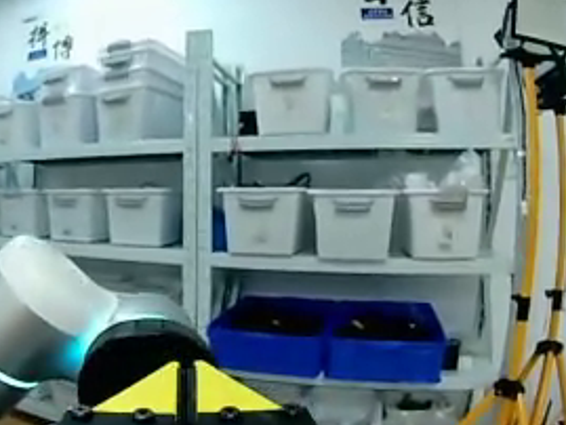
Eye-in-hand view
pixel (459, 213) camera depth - 4.5 feet
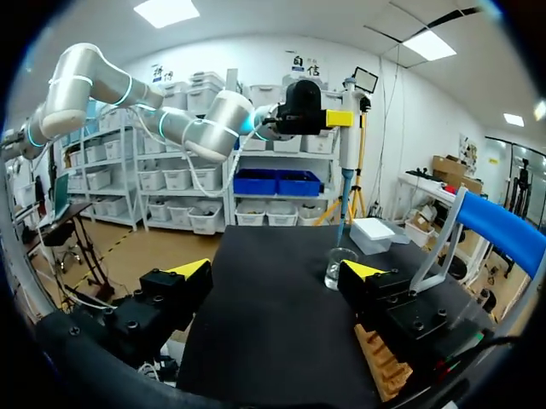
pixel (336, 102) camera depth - 5.0 feet
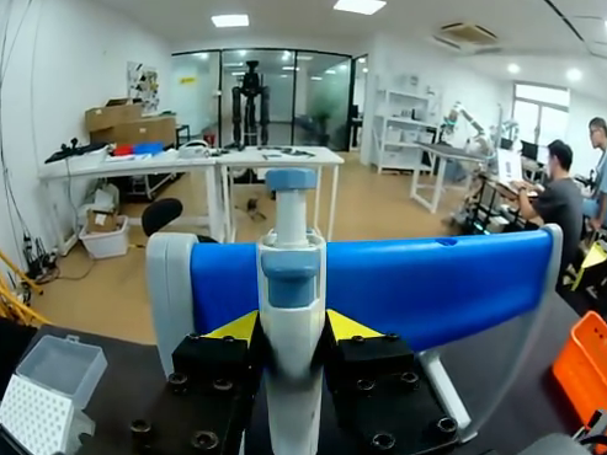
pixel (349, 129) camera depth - 18.4 feet
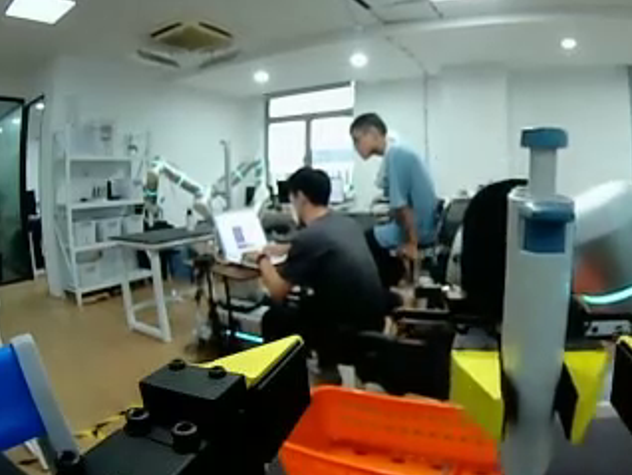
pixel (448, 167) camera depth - 16.5 feet
